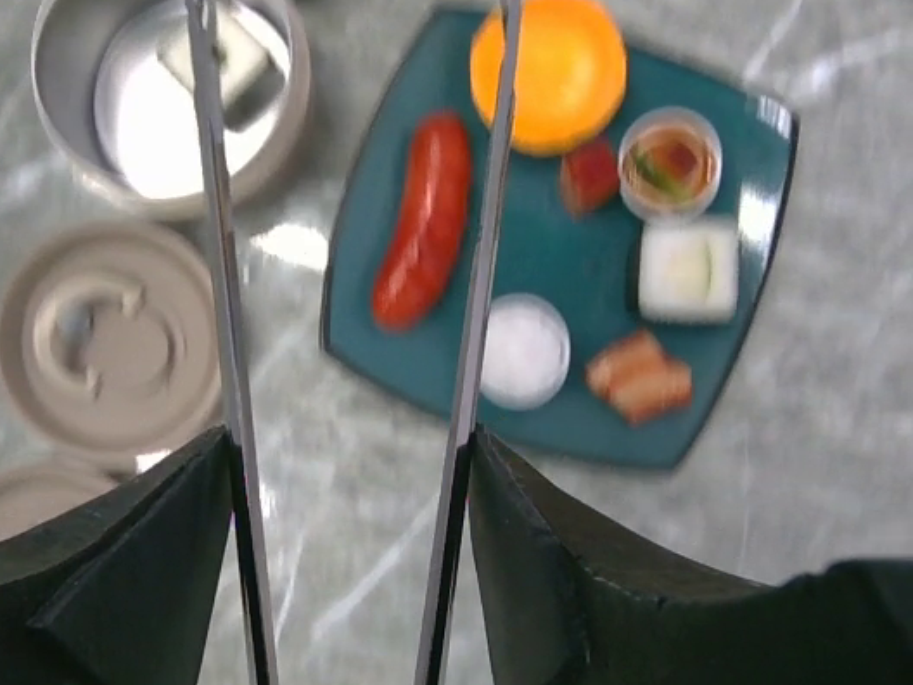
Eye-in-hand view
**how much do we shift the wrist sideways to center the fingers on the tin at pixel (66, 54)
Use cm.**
left 13.0

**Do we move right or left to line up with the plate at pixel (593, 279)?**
right

